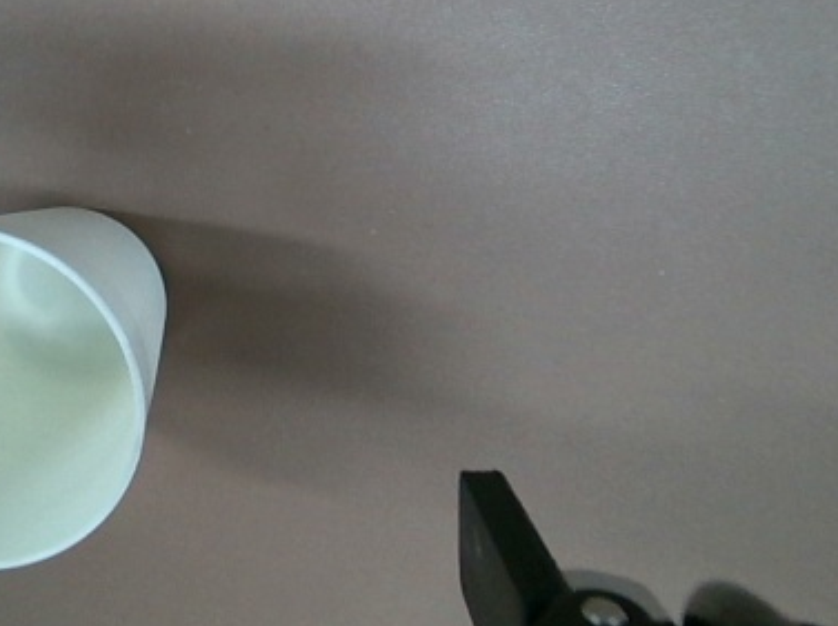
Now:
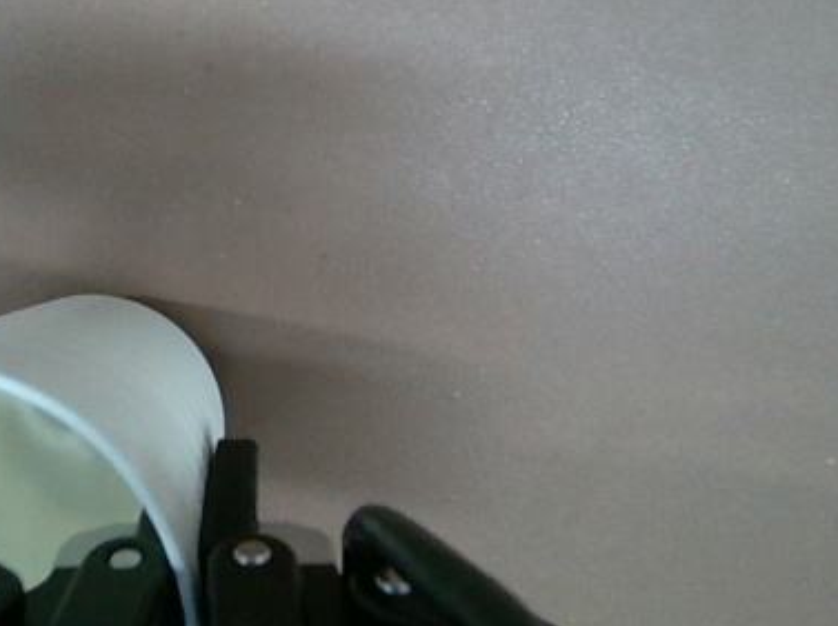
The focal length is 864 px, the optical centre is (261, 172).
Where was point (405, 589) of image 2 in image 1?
on the gripper
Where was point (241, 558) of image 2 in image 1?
on the gripper
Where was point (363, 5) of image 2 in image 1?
out of view
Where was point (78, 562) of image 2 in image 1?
on the gripper
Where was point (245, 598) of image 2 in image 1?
on the gripper
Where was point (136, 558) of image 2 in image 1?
on the gripper
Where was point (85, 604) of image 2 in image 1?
on the gripper
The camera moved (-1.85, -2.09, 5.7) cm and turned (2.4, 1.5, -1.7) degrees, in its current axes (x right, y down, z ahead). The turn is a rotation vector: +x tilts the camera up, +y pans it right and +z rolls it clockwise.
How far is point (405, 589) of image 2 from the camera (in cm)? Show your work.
In image 1: it moves with the camera, so can't triangulate
Depth by eye ~ 10.7 cm
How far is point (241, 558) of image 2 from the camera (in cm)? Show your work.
In image 1: it moves with the camera, so can't triangulate
Depth by eye ~ 11.6 cm
